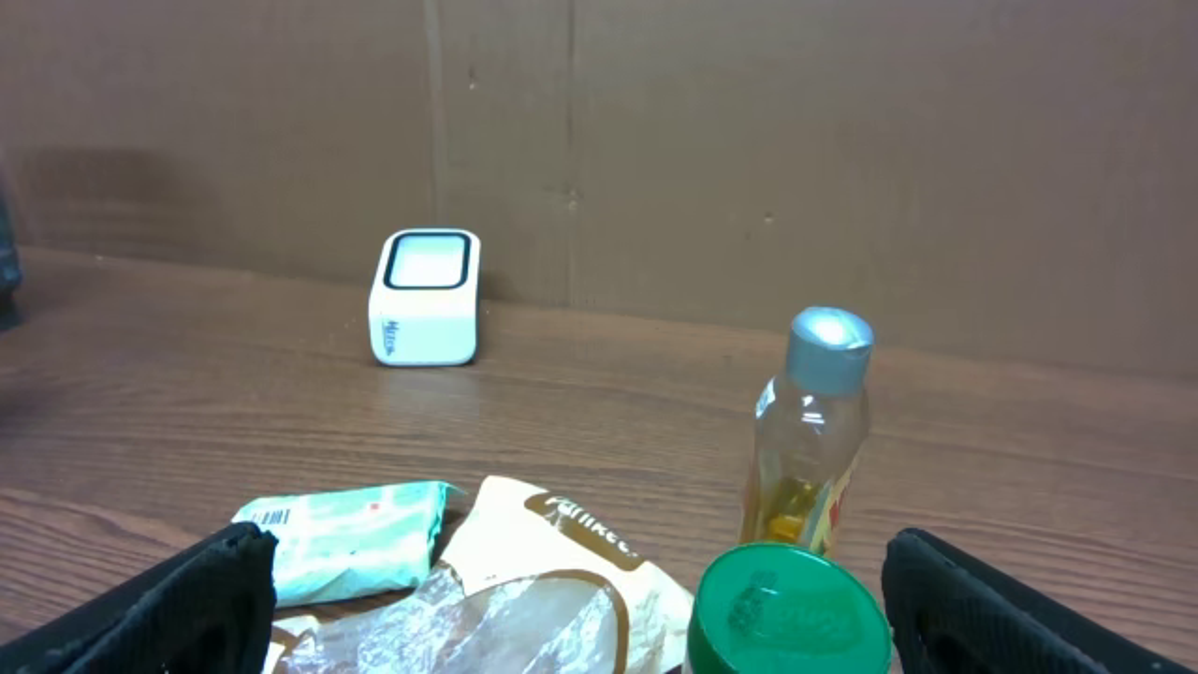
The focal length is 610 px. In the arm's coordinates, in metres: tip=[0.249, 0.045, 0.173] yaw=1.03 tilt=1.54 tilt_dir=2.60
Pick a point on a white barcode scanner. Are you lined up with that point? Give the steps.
White barcode scanner: pixel (422, 309)
Where the gripper would land if lowered straight down: below the image
Offset right in the image: about -0.139 m
Offset up in the image: about 0.393 m
Image right, in the arm's axes = (cos(yaw), sin(yaw)) = (cos(1.03), sin(1.03)) = (0.515, 0.857)
Image up, in the arm's axes = (-sin(yaw), cos(yaw)) = (-0.857, 0.515)
Move = offset right * image right + offset up * image up = -0.139 * (0.515, 0.857) + 0.393 * (-0.857, 0.515) = (-0.408, 0.083) m
New position = tip + move = (0.249, 0.045) + (-0.408, 0.083) = (-0.159, 0.128) m
Length of the move = sqrt((-0.408)^2 + 0.083^2) = 0.416 m
Lined up (within 0.02 m)? 0.416 >= 0.02, so no
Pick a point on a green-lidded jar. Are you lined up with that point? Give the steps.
Green-lidded jar: pixel (788, 616)
Where the gripper would land if lowered straight down: below the image
Offset right in the image: about 0.070 m
Offset up in the image: about 0.074 m
Image right, in the arm's axes = (cos(yaw), sin(yaw)) = (cos(1.03), sin(1.03)) = (0.515, 0.857)
Image up, in the arm's axes = (-sin(yaw), cos(yaw)) = (-0.857, 0.515)
Move = offset right * image right + offset up * image up = 0.070 * (0.515, 0.857) + 0.074 * (-0.857, 0.515) = (-0.027, 0.098) m
New position = tip + move = (0.249, 0.045) + (-0.027, 0.098) = (0.222, 0.143) m
Length of the move = sqrt((-0.027)^2 + 0.098^2) = 0.102 m
Lined up (within 0.02 m)? 0.102 >= 0.02, so no
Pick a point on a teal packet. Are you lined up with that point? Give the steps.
Teal packet: pixel (356, 534)
Where the gripper would land if lowered straight down: below the image
Offset right in the image: about -0.117 m
Offset up in the image: about 0.164 m
Image right, in the arm's axes = (cos(yaw), sin(yaw)) = (cos(1.03), sin(1.03)) = (0.515, 0.857)
Image up, in the arm's axes = (-sin(yaw), cos(yaw)) = (-0.857, 0.515)
Move = offset right * image right + offset up * image up = -0.117 * (0.515, 0.857) + 0.164 * (-0.857, 0.515) = (-0.201, -0.016) m
New position = tip + move = (0.249, 0.045) + (-0.201, -0.016) = (0.048, 0.029) m
Length of the move = sqrt((-0.201)^2 + (-0.016)^2) = 0.202 m
Lined up (within 0.02 m)? 0.202 >= 0.02, so no
